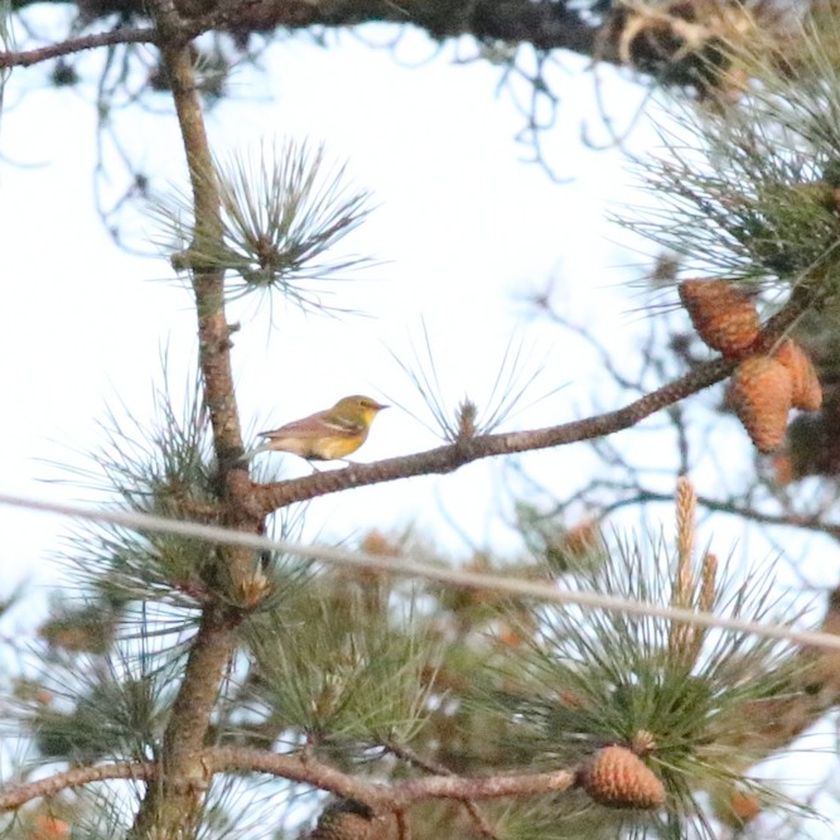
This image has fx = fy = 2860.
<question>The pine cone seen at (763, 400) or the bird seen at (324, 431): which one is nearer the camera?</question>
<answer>The pine cone</answer>
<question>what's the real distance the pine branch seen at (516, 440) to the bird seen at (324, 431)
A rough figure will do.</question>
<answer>~0.4 m</answer>
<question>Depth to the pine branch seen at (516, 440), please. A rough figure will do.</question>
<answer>~2.2 m</answer>
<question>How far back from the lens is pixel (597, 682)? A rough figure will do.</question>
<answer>~2.3 m</answer>
